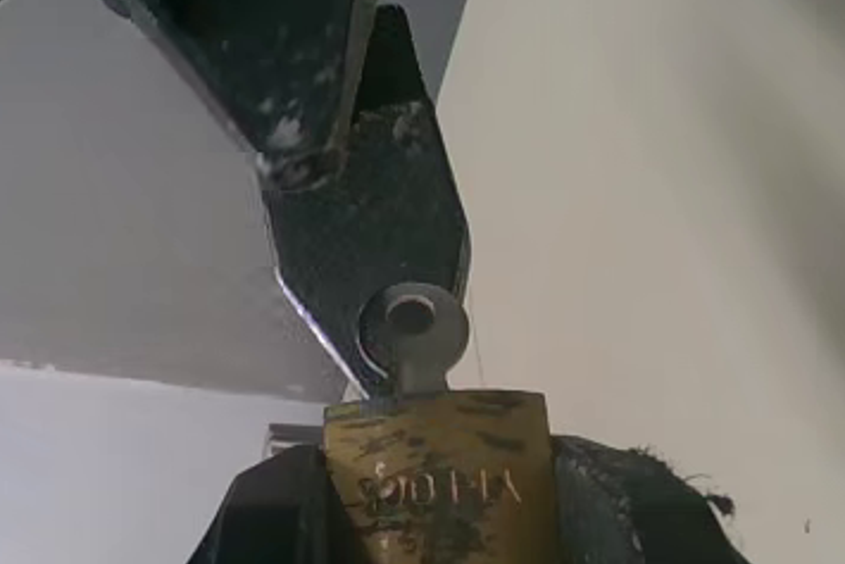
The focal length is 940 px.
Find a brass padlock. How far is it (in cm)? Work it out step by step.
Pixel: (441, 474)
Edges: (346, 516), (556, 506)
Size in pixels = √((556 − 346)² + (516 − 506)²) = 210 px
Physical size ≈ 2.0 cm
Depth = focal length × physical size ÷ size in pixels = 940 × 2.0 ÷ 210 = 9.0 cm
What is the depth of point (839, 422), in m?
0.200
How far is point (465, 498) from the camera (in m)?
0.090
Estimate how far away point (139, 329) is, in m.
0.867
